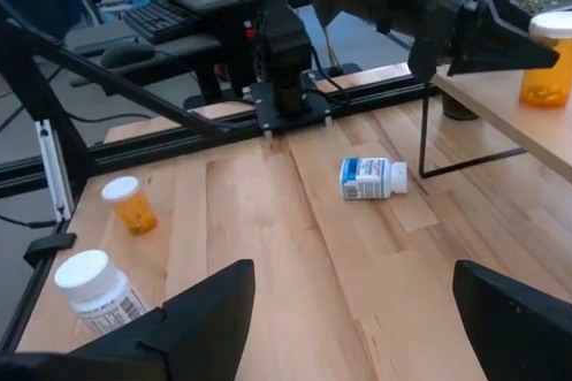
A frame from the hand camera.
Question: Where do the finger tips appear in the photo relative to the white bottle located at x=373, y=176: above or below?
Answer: below

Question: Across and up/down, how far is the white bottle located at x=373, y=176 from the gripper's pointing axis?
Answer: 50 millimeters right; 67 millimeters down

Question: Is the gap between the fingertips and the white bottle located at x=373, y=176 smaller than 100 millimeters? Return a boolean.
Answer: false

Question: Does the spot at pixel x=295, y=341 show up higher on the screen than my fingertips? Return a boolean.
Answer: false

